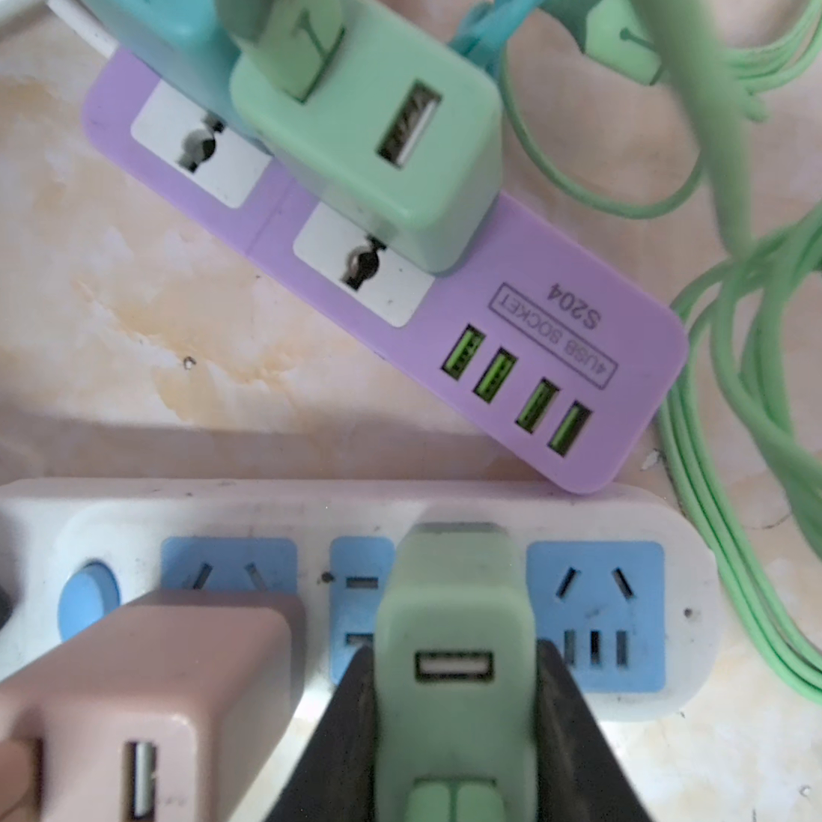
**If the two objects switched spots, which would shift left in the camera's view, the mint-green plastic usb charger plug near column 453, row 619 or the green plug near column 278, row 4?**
The mint-green plastic usb charger plug.

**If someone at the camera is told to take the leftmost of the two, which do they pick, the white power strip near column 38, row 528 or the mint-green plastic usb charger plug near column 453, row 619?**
The white power strip.

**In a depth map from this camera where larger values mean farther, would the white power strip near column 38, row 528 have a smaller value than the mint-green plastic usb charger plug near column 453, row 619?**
No.

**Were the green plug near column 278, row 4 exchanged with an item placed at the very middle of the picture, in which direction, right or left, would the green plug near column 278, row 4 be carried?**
Right.

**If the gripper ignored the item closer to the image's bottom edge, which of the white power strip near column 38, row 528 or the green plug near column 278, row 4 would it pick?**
The green plug.

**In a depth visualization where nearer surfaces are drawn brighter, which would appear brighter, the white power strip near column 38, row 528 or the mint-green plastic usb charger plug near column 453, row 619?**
The mint-green plastic usb charger plug.

